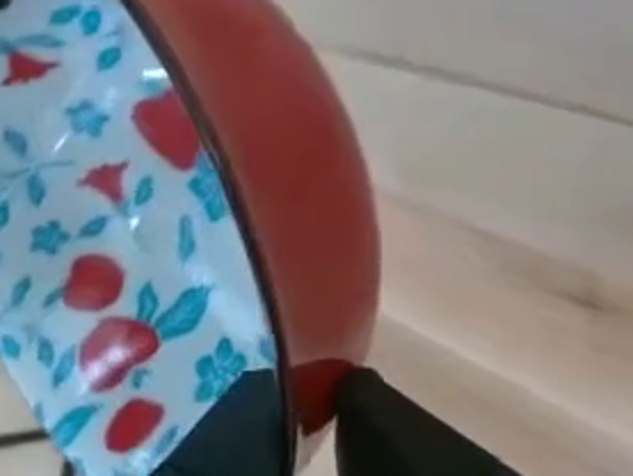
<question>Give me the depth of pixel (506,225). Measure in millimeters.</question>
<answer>256 mm</answer>
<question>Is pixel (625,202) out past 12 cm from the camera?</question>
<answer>Yes</answer>
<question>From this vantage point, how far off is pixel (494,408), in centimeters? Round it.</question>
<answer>26 cm</answer>
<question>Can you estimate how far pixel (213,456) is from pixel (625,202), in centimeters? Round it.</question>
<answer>19 cm</answer>
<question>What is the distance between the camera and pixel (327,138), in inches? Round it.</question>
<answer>4 in</answer>
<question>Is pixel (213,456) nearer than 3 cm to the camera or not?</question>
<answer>No</answer>
